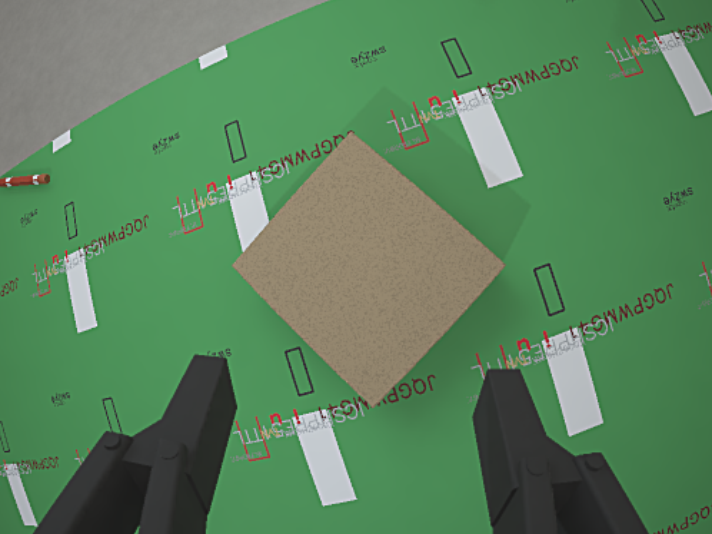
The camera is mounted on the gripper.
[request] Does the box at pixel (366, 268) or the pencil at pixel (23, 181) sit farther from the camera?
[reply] the pencil
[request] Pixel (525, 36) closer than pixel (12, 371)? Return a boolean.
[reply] true
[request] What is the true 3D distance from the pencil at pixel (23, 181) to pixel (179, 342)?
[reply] approximately 10.0 inches
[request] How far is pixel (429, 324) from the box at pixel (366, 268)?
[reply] approximately 2.0 inches
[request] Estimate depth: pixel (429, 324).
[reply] approximately 10.8 inches
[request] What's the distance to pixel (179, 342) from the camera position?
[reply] approximately 14.0 inches
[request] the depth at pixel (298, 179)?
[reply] approximately 13.6 inches
